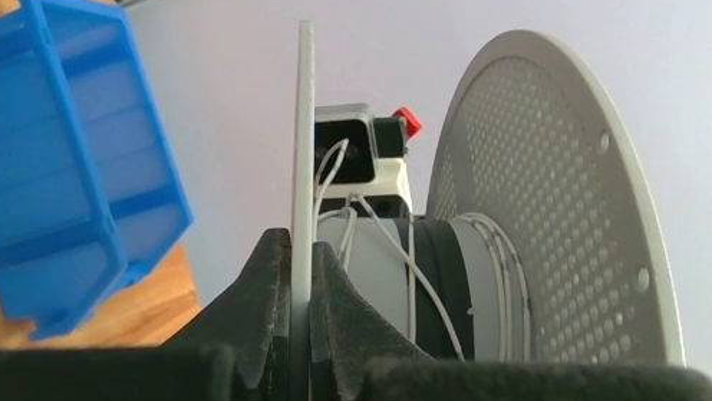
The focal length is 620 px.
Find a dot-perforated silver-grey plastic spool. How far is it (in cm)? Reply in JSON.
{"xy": [536, 167], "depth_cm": 16.4}
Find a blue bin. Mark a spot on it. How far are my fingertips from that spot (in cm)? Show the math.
Where the fingertips would meet: pixel (301, 251), depth ≈ 14.9 cm
Blue bin: pixel (32, 85), depth ≈ 42.6 cm
Ahead = object depth - fingertip depth = 42.6 - 14.9 = 27.7 cm
Right of the fingertips ≈ -18.7 cm
Down from the fingertips ≈ -8.0 cm
Straight-line distance = √(ahead² + right² + down²) = √(27.7² + (-18.7)² + (-8.0)²) = 34.4 cm
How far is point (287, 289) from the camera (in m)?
0.107
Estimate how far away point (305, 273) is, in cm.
11.4
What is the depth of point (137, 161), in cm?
56.6
